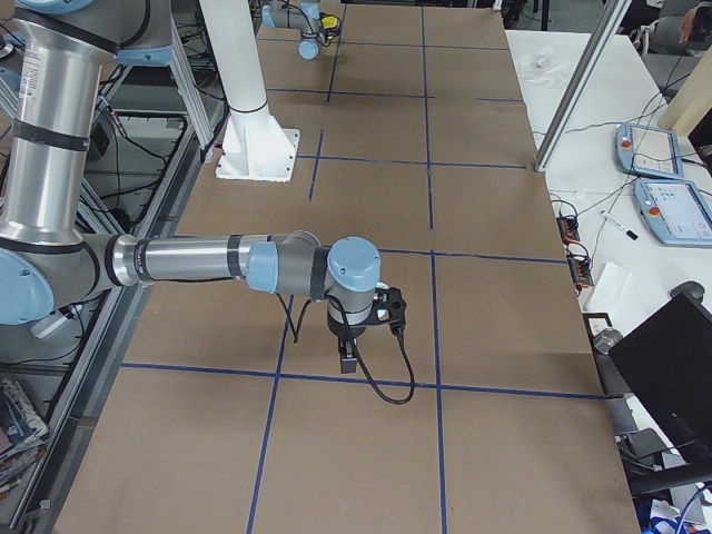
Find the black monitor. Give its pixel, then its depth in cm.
(669, 358), 82.1 cm
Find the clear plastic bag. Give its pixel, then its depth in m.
(543, 69), 1.952 m
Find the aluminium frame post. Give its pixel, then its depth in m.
(611, 20), 1.017 m
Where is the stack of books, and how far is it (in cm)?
(23, 432), 152.5 cm
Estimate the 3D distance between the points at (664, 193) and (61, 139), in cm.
180.4
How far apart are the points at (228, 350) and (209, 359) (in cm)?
5.0
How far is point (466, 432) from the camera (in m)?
0.950
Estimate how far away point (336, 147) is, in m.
1.519
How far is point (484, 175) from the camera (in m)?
1.437
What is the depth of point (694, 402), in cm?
79.5
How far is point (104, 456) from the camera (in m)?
0.918
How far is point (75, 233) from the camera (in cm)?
62.2
